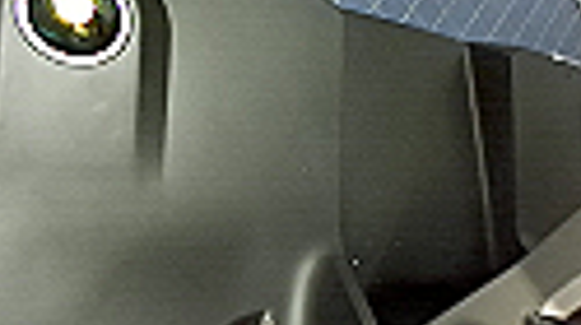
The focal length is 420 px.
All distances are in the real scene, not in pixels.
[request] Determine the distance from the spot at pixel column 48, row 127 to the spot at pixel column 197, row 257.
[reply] 0.114 m
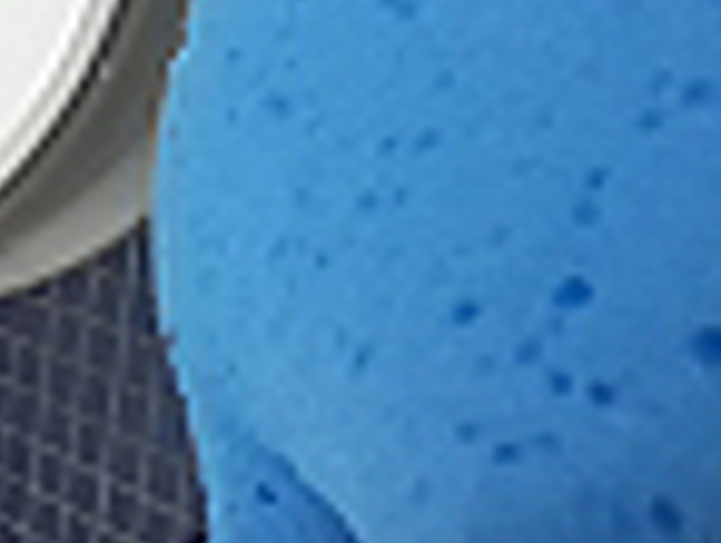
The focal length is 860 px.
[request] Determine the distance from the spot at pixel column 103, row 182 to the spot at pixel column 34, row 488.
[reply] 0.732 m
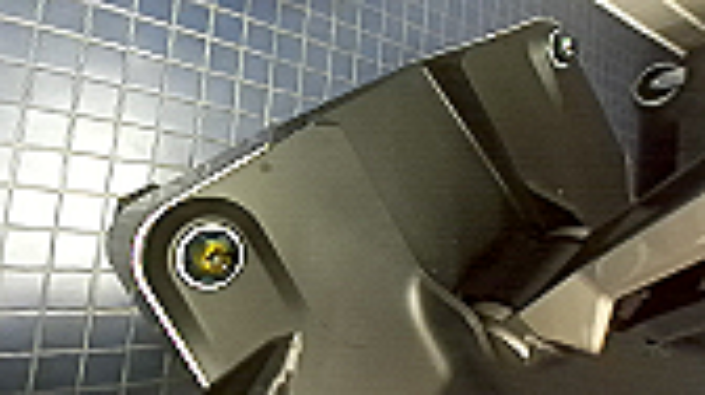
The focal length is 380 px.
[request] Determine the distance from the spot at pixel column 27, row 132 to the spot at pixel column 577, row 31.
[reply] 1.355 m
